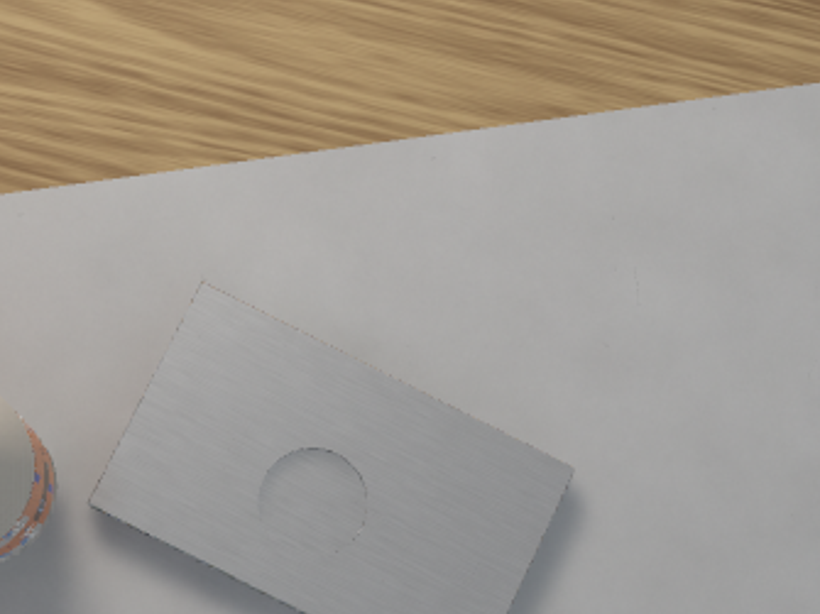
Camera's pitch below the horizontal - 78 degrees
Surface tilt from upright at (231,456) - 90 degrees
